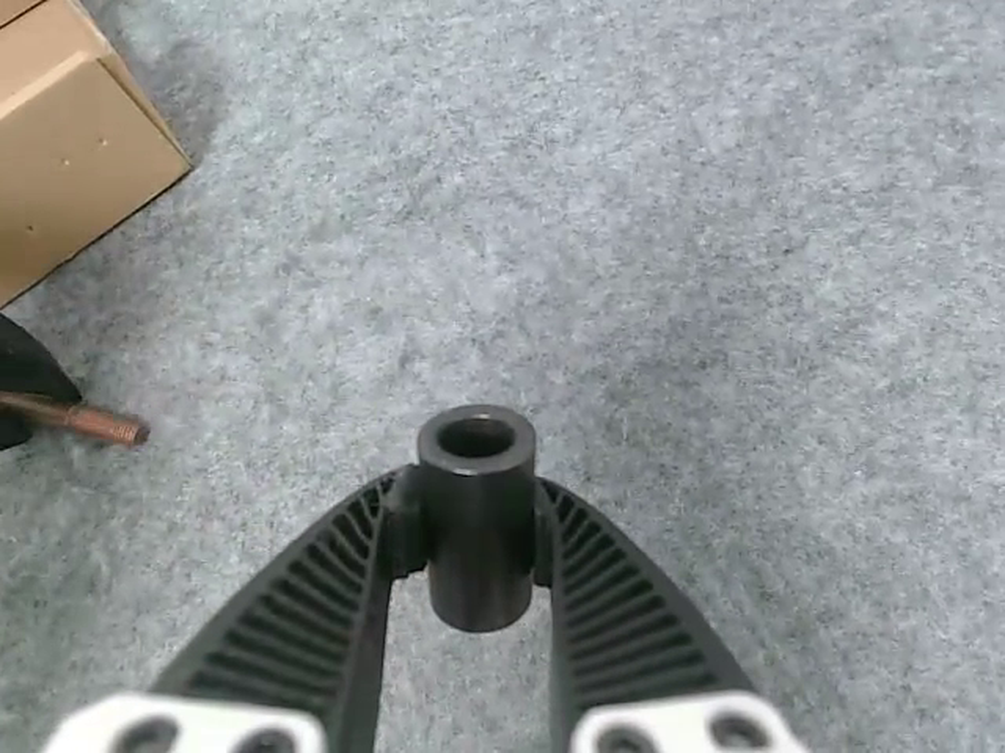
how long the black sleeve is?
Options: 41 millimeters | 152 millimeters | 79 millimeters
=> 41 millimeters
Can I get the width of the black sleeve?
Options: 25 millimeters | 45 millimeters
=> 25 millimeters
Which is further off, the black sleeve or the box?
Options: the box | the black sleeve
=> the box
